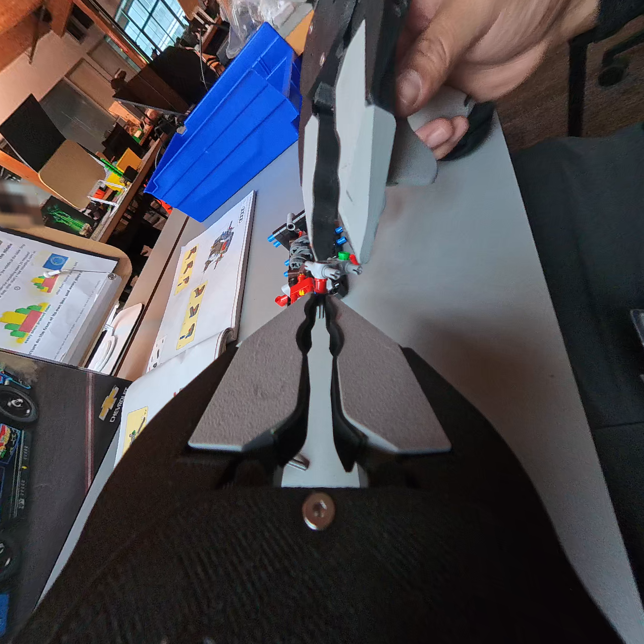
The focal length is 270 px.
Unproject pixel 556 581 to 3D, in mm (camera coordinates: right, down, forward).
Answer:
(39, 43, 45)

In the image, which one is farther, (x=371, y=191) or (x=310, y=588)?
(x=371, y=191)

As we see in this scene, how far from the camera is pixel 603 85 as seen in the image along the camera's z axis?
86.9 centimetres

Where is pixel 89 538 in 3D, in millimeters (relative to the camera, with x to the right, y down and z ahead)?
(-43, 40, 49)

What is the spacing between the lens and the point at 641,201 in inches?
8.37

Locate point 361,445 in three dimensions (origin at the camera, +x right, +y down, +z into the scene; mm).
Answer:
(10, 32, 69)

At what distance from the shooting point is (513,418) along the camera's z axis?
0.398ft

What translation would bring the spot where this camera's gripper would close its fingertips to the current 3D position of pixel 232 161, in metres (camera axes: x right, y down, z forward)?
(-0.145, -0.246, 0.288)

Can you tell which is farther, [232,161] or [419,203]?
[232,161]

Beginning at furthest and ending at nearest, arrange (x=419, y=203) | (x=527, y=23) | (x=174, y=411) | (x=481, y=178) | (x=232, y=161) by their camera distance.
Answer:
1. (x=232, y=161)
2. (x=419, y=203)
3. (x=481, y=178)
4. (x=527, y=23)
5. (x=174, y=411)

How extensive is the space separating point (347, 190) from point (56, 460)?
17.54 inches

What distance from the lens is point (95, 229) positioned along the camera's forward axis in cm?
171.1

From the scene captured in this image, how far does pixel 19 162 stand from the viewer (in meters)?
4.435

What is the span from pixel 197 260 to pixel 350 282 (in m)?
0.334

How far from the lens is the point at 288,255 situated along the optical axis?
29.4cm

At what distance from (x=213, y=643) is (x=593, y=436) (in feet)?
0.823

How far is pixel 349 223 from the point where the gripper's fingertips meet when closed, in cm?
4.2

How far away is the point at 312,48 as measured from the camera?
0.163 metres

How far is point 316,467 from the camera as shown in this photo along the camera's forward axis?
169 millimetres

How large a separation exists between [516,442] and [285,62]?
63.7 cm

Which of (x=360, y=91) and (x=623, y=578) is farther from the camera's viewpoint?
(x=360, y=91)

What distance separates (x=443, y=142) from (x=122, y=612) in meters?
0.230

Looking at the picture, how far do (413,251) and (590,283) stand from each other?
0.482ft

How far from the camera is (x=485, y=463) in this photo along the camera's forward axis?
0.200ft

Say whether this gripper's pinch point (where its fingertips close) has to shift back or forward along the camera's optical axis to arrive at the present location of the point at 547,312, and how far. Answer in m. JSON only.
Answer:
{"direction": "back", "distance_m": 0.022}

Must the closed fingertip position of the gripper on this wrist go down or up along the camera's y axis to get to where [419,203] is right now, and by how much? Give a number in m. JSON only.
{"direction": "up", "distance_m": 0.077}

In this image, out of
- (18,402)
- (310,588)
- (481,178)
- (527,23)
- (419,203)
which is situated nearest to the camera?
(310,588)
